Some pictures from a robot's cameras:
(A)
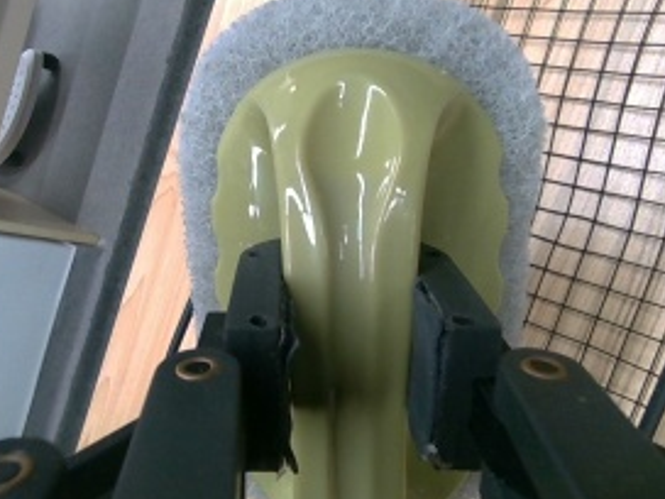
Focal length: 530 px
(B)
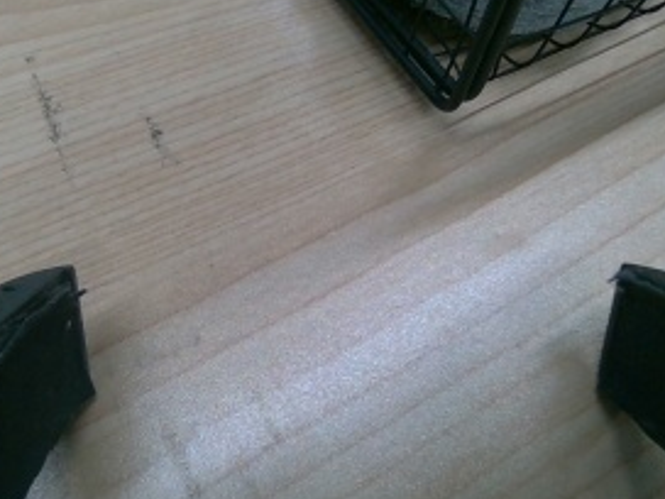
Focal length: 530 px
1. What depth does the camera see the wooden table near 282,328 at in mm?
~102 mm
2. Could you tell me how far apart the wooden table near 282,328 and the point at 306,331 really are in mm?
~5 mm
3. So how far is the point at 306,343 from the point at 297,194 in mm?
~34 mm
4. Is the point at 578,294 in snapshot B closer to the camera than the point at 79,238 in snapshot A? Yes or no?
yes
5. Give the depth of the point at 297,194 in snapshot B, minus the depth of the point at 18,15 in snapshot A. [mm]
-993 mm
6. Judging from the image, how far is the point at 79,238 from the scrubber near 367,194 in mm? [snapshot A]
~1447 mm
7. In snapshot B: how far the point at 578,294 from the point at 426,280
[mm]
~30 mm
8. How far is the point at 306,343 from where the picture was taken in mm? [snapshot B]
~101 mm
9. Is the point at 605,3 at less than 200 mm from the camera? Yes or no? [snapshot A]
no
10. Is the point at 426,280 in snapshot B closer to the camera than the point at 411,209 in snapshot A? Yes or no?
no
